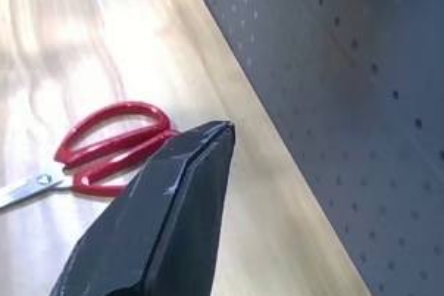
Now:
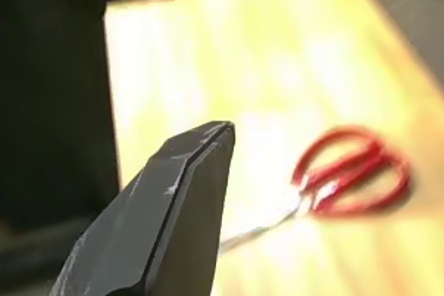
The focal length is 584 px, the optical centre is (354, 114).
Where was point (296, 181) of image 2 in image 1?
[64, 152]
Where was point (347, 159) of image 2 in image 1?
[125, 137]
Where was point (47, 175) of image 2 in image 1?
out of view
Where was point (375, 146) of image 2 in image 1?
[159, 125]
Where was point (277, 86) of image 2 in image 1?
[60, 53]
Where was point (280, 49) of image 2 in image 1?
[73, 15]
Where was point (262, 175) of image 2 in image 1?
[20, 148]
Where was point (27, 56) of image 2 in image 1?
out of view
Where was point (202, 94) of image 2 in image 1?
out of view
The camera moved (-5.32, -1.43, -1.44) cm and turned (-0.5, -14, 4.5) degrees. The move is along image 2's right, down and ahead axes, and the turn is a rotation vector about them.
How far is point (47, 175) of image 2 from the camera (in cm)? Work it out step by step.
In image 1: out of view, so can't triangulate
Depth: about 101.2 cm
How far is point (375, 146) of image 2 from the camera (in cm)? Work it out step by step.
In image 1: (159, 125)
Lens distortion: small
Corrected for the turn = (159, 125) rotated by (0.5, 14, -4.5) degrees = (309, 129)
Shift in x = 309 - 375 = -66 px
Pixels from centre = 309 - 354 = -45 px
Depth = (focal length * move right - pixels from centre * move ahead) / shift = (584 * (-5.32) - (-45) * (-1.44)) / (-66) = (-3106.88 - 64.8) / (-66) = -3171.68 / (-66) = 48.1 cm
